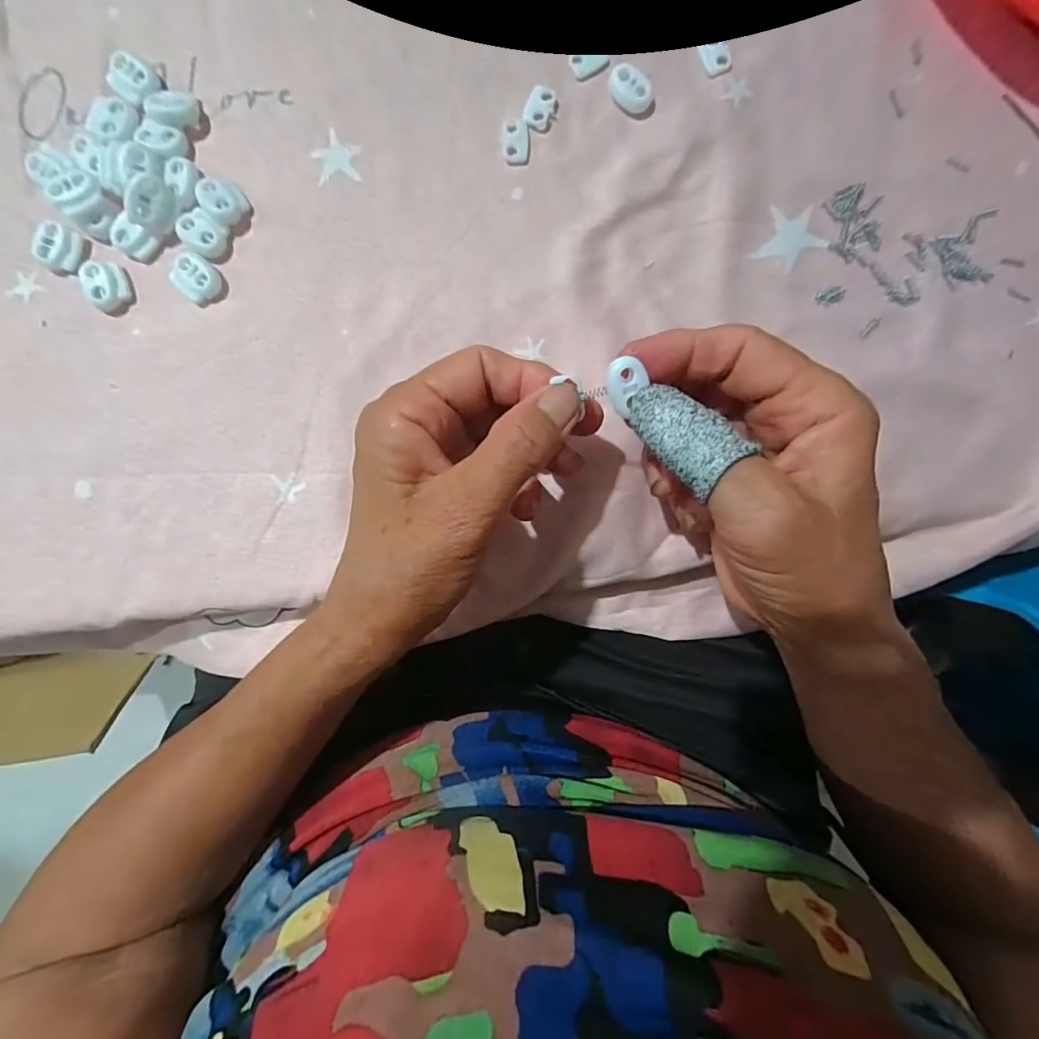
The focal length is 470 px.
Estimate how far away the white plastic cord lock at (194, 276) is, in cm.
22.0
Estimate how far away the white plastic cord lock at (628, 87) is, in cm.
22.0
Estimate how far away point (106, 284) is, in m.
0.215
